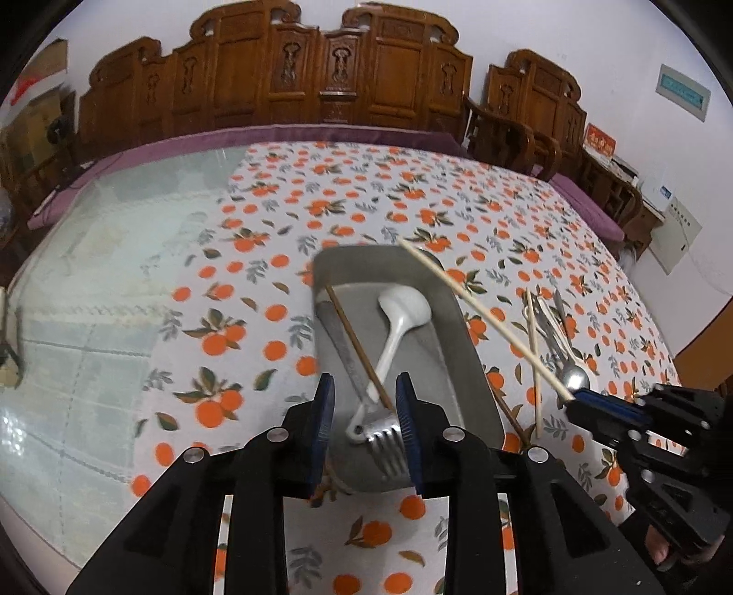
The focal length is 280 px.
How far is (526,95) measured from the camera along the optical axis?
37.19 inches

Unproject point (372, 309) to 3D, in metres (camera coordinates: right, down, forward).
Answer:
(0.006, -0.002, 0.282)

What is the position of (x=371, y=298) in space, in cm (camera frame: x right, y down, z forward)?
(0.5, -1.3, 29.0)

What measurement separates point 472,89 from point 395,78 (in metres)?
0.404

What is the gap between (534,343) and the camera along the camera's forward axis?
0.284 meters

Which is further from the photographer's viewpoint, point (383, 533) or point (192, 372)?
point (192, 372)

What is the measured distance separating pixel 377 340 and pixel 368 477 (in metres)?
0.124

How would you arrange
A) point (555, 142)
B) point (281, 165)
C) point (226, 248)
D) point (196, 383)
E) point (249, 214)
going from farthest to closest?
point (555, 142)
point (281, 165)
point (249, 214)
point (226, 248)
point (196, 383)

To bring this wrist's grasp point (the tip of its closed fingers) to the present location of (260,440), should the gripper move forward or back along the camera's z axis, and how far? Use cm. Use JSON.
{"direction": "back", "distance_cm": 5.4}

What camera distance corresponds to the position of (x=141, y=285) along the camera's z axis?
0.271 metres

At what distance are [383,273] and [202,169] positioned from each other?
46.2 centimetres

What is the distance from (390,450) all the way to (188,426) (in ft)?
0.551

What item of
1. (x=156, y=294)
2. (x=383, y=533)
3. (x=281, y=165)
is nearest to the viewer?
(x=383, y=533)

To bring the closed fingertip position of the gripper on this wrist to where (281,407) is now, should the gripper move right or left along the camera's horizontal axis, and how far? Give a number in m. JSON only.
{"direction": "left", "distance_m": 0.069}

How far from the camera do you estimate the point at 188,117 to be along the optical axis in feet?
2.877

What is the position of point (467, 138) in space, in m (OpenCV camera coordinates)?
(0.448, -0.760, 1.014)

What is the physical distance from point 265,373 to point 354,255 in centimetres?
13.9

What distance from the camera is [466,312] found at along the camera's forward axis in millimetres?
301

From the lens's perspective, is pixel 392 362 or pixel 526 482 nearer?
pixel 526 482

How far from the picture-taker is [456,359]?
240 mm

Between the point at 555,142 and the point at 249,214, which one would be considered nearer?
the point at 249,214

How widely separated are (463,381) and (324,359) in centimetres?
12.3

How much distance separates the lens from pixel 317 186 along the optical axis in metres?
0.428

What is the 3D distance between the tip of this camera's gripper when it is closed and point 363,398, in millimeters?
102

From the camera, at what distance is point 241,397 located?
21.3 cm

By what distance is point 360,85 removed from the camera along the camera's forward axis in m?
0.930

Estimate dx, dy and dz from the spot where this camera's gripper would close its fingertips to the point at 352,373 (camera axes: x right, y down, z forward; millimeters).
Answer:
(-11, 19, 108)
